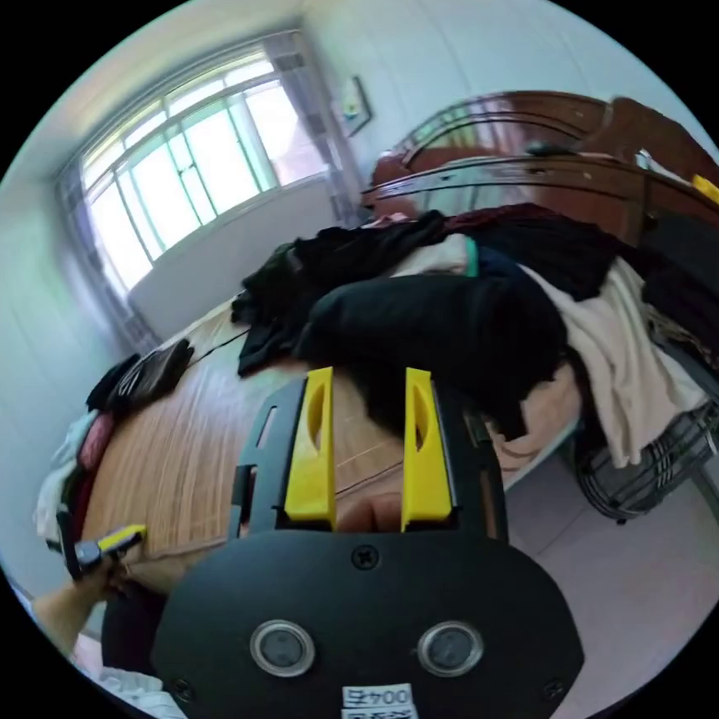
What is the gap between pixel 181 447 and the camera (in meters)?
0.48

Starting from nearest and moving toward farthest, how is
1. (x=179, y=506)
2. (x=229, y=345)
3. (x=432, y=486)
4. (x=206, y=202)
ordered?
(x=432, y=486)
(x=179, y=506)
(x=229, y=345)
(x=206, y=202)

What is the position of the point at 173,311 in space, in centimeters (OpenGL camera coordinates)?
(-201.9, 57.0, -208.2)

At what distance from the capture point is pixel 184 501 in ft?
1.10

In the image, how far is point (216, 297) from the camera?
2.19 metres

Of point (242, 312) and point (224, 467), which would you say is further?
point (242, 312)

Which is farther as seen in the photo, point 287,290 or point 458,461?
point 287,290

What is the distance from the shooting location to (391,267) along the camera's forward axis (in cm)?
63.5

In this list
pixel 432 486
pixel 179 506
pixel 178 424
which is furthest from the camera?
pixel 178 424

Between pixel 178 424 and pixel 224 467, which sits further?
pixel 178 424

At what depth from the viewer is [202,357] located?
3.031ft

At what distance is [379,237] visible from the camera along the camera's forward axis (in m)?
0.65

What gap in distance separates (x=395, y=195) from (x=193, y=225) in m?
2.04

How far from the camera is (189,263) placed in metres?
1.98

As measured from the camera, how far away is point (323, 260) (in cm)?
64.3

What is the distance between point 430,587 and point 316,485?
43mm

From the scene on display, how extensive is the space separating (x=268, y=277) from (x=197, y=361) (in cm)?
58.8

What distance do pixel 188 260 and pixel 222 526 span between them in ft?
8.64

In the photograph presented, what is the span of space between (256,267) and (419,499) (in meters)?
2.61

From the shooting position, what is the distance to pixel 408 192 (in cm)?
133.0

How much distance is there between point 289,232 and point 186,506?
8.169 ft

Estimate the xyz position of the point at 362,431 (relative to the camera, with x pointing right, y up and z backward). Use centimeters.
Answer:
(0.5, -11.5, -36.2)

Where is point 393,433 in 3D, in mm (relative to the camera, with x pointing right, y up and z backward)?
(51, -111, -338)
